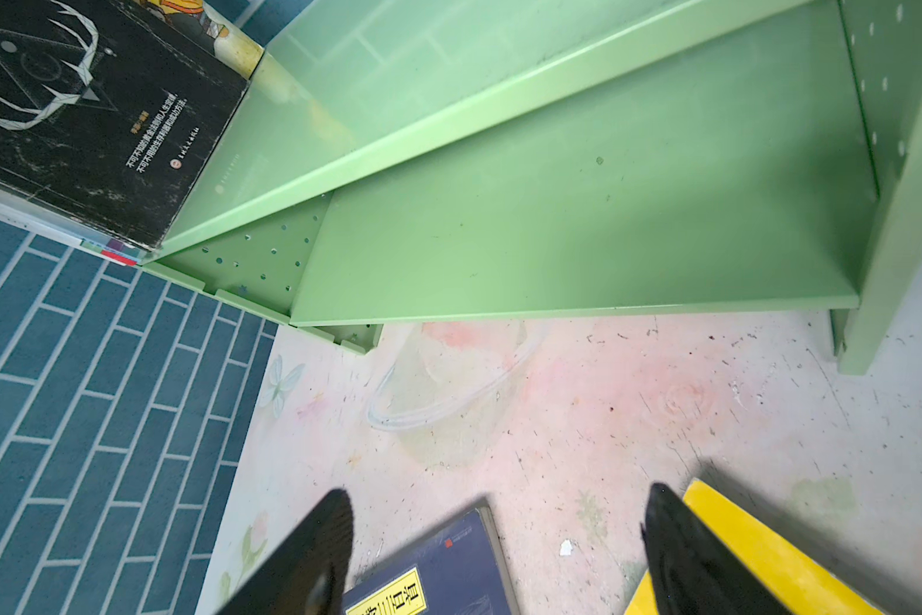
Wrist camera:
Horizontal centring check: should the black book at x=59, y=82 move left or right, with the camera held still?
right

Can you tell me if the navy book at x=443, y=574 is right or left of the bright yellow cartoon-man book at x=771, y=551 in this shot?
left

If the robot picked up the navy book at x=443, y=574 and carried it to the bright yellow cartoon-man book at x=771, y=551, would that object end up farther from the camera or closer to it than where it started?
closer

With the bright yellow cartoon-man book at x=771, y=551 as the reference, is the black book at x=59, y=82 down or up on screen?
up

